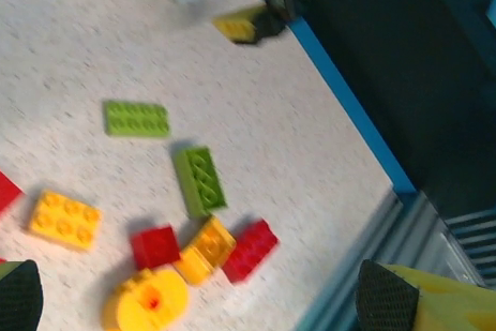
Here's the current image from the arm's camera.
If the yellow lego brick at pixel x=63, y=221 were pushed a little toward the left edge of the frame, would it get farther from the centre?

yes

Which side edge of the image, right or left, would the yellow lego brick at pixel x=63, y=221 reach if pushed sideways along the longest route out?

right

On a centred gripper, which side is a bumper pad against the green brick at pixel x=128, y=119 least needed, right or left?

right

A scanner reads this picture one horizontal line at a time, beginning with the top line. Which of the yellow lego brick at pixel x=63, y=221 or the green brick at pixel x=128, y=119 does it reach first?

the green brick

